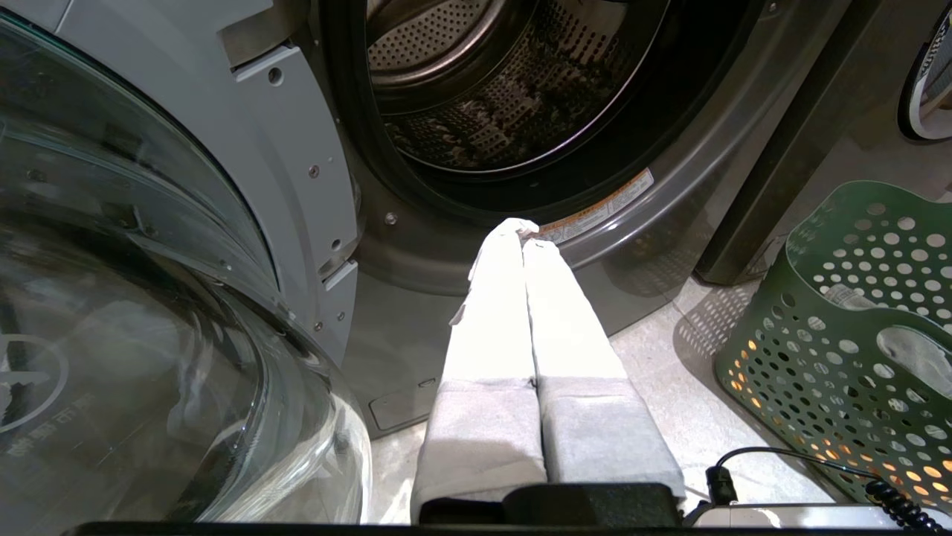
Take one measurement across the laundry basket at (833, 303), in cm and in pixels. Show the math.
Physical span ≈ 38.8 cm
Opposite edges: (833, 192), (833, 460)
Span in the image = 460 − 192 = 268 px
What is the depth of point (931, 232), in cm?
68.3
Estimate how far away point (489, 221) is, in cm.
54.6
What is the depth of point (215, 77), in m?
0.212
